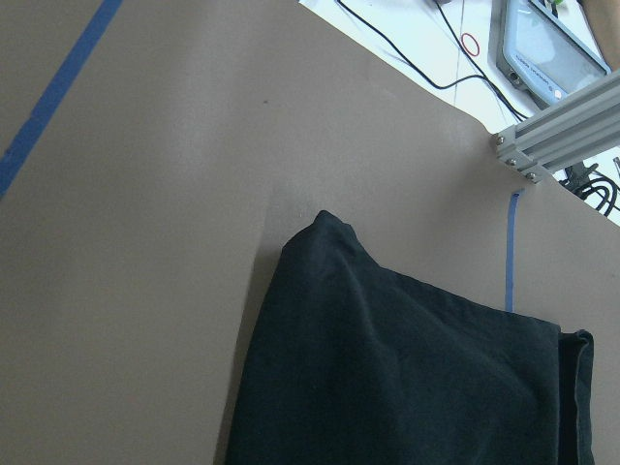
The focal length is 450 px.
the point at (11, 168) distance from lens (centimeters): 24
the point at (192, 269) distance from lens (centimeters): 28
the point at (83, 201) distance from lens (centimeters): 26
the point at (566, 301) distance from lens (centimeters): 47
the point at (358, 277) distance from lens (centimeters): 32
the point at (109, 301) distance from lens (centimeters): 25
